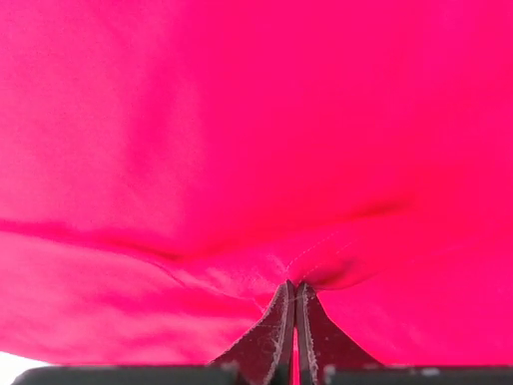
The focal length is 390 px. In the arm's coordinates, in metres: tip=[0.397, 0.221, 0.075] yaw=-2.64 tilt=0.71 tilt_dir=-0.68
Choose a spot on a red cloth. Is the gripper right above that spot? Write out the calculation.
Red cloth: pixel (284, 131)
Going straight down, the gripper lands at: (326, 262)
Offset right in the image ~ -0.023 m
Offset up in the image ~ 0.064 m
Image right, in the arm's axes = (cos(yaw), sin(yaw)) = (cos(-2.64), sin(-2.64)) = (-0.877, -0.481)
Image up, in the arm's axes = (-sin(yaw), cos(yaw)) = (0.481, -0.877)
Move = offset right * image right + offset up * image up = -0.023 * (-0.877, -0.481) + 0.064 * (0.481, -0.877) = (0.051, -0.045) m
Target = tip + move = (0.397, 0.221) + (0.051, -0.045) = (0.448, 0.176) m
Length of the move = sqrt(0.051**2 + (-0.045)**2) = 0.068 m
Lined up (within 0.02 m)? 0.068 >= 0.02, so no
